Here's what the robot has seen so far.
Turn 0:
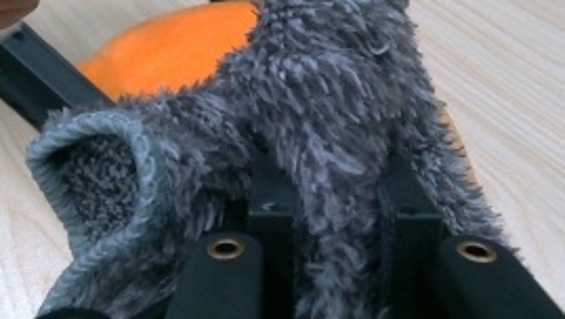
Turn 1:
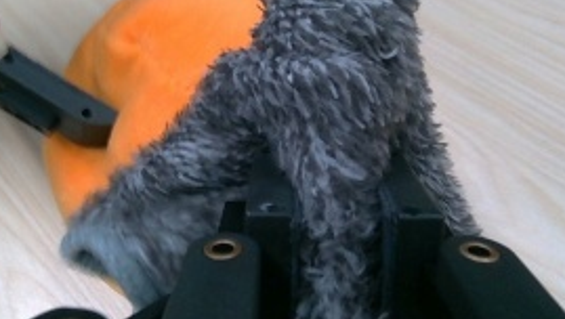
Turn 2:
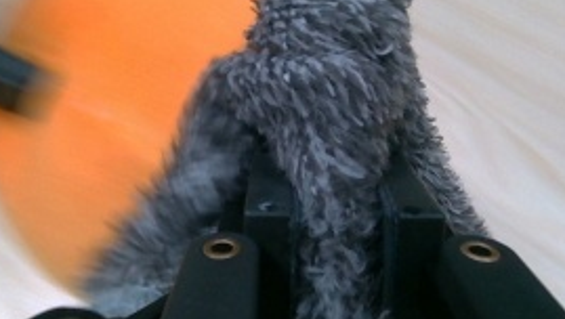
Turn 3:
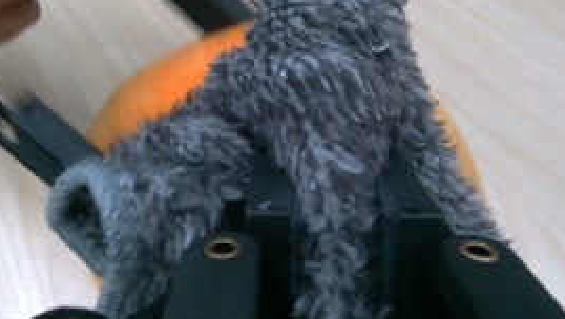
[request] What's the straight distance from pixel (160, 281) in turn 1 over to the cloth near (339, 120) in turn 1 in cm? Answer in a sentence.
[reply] The distance is about 4.6 cm.
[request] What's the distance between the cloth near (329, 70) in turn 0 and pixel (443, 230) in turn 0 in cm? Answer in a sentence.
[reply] The distance is about 3.3 cm.
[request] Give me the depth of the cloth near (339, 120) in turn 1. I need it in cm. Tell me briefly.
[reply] Looks like 8.1 cm.
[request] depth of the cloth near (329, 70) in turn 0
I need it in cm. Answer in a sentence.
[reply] The cloth near (329, 70) in turn 0 sits about 8.0 cm away.
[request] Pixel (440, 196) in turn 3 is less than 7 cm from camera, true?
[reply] no
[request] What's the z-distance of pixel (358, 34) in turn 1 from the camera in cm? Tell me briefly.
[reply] Maybe 8.1 cm.
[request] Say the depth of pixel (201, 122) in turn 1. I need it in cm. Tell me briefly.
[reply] Approximately 9.1 cm.
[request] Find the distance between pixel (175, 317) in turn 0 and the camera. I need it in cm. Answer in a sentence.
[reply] Its depth is about 5.6 cm.
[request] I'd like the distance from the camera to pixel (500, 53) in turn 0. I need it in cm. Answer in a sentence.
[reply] That's 28.5 cm.
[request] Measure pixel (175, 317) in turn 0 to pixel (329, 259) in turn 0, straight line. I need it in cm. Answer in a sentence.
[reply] I get 3.0 cm.
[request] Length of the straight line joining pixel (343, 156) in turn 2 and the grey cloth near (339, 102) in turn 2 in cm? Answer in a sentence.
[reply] I'd say 1.0 cm.
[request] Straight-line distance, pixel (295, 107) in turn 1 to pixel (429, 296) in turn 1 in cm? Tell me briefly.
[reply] 3.8 cm or so.
